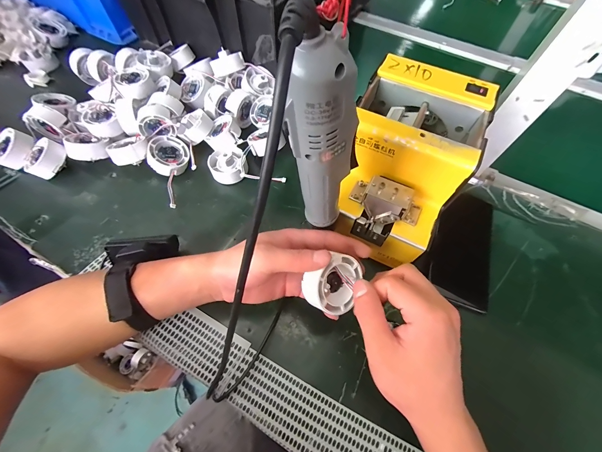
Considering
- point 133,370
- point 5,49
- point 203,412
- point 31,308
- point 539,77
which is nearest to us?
point 31,308

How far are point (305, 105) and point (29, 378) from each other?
0.356 metres

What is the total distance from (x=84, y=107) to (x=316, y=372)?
0.523m

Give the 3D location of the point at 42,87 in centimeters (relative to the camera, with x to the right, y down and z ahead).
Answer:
(-46.7, -25.0, 48.2)

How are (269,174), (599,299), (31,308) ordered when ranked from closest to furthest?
(269,174)
(31,308)
(599,299)

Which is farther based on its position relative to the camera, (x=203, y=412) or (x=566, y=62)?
(x=203, y=412)

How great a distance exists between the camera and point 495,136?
33.0 cm

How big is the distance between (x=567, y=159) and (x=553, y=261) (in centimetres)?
41.1

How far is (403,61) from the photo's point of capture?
0.960 ft

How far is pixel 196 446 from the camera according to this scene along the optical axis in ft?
1.266

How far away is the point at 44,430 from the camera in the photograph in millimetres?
858

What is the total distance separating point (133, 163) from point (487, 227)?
507 mm

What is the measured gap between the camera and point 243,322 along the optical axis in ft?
0.982

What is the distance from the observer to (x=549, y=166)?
608 mm

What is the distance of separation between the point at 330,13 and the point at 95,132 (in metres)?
0.427

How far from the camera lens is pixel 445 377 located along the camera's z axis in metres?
0.188

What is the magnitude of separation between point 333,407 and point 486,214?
0.317 metres

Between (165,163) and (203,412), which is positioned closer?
(165,163)

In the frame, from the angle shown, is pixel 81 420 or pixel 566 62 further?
pixel 81 420

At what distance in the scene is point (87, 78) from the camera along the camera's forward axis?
473mm

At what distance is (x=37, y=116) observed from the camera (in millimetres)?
393

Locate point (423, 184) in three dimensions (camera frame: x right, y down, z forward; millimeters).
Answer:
(125, -42, 272)

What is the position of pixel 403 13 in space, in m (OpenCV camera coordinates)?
(0.341, -0.711, 0.892)
